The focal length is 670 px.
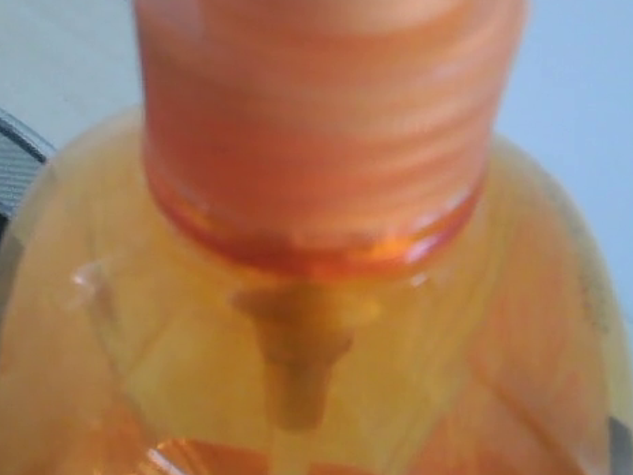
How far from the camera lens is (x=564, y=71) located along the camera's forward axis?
36.0 centimetres

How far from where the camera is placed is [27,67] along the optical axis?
0.36 meters

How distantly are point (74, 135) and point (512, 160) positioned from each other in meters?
0.25

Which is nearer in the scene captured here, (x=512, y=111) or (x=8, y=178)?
(x=8, y=178)

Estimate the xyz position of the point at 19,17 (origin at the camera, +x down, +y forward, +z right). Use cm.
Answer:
(-12.7, 38.2, -17.1)

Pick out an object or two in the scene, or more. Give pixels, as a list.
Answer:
- bottle (302, 325)

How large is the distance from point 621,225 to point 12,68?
14.03 inches

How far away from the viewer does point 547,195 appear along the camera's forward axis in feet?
1.34

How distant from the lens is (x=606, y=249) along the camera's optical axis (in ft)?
1.38

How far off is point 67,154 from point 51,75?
0.06m

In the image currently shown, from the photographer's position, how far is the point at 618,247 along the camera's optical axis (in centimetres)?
41.7

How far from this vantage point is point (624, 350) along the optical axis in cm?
42.2

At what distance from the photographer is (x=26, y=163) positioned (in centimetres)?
22.9

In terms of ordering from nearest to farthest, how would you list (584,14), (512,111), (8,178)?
(8,178) → (584,14) → (512,111)

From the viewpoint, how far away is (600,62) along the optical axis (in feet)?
1.15

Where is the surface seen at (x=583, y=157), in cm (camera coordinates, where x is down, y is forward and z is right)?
(-4.6, 38.7, 15.1)

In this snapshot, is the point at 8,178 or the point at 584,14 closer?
the point at 8,178
